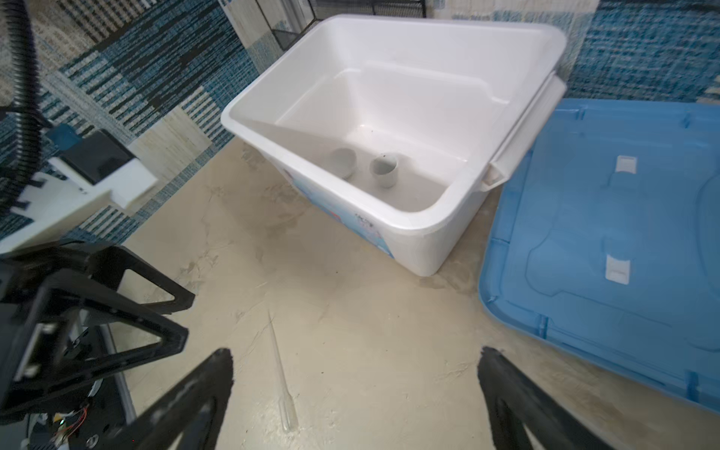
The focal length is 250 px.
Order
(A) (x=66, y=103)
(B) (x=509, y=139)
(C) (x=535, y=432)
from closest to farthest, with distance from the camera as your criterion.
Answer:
(C) (x=535, y=432)
(B) (x=509, y=139)
(A) (x=66, y=103)

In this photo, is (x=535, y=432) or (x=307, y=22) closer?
(x=535, y=432)

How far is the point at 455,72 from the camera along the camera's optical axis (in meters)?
0.31

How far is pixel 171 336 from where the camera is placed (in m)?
0.17

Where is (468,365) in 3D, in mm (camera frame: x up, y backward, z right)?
(-142, -268, 119)

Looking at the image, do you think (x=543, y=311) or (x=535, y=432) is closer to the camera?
(x=535, y=432)

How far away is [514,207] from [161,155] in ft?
2.40

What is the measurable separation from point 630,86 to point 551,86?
290 millimetres

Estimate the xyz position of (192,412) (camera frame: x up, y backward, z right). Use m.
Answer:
(-0.051, -0.072, -0.047)

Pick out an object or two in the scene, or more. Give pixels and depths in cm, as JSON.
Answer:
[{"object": "dropper", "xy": [278, 366], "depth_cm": 32.5}, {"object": "lid", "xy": [605, 234], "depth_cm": 28.4}, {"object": "bin", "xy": [390, 22], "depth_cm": 31.9}, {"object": "dishes", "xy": [345, 162], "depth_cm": 44.0}]

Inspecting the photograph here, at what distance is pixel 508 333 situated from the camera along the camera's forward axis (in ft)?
0.89

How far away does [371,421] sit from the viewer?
10.57 inches

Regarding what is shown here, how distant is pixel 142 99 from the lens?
1.762ft

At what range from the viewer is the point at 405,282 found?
0.33 meters

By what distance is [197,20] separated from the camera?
1.798 ft

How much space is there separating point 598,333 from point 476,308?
4.23 inches

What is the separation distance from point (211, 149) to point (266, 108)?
404 mm

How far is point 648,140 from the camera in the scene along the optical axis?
32.1 centimetres
